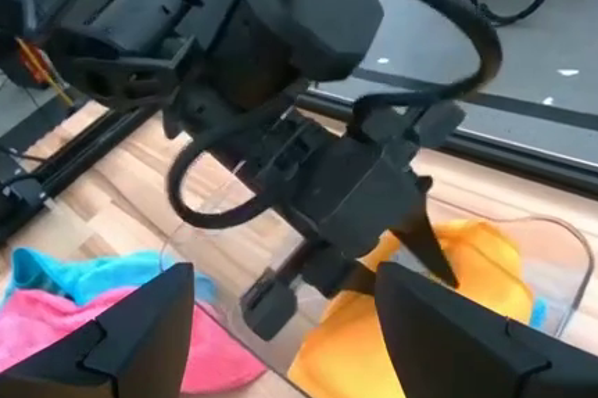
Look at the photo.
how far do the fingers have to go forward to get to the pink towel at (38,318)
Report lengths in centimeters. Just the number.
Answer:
28.8
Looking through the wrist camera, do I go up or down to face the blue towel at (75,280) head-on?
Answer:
down
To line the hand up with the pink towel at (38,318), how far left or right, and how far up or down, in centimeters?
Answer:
left: 22.5, down: 21.4
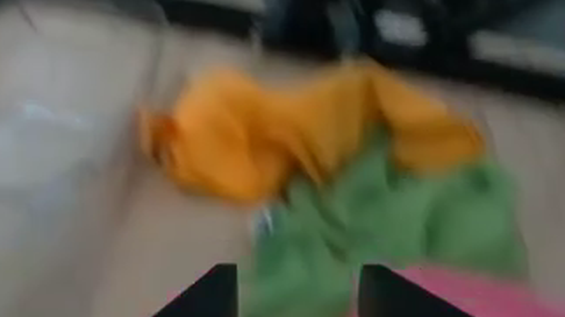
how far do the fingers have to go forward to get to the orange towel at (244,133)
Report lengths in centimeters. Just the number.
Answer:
33.6
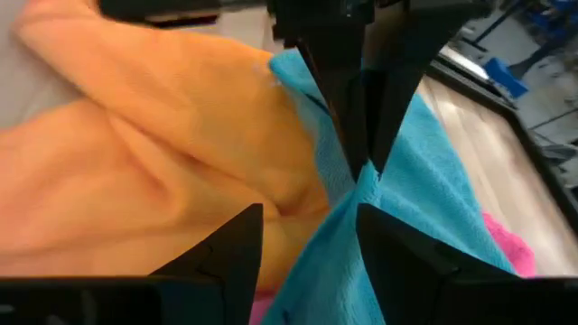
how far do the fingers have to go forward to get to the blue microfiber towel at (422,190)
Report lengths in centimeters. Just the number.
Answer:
7.9
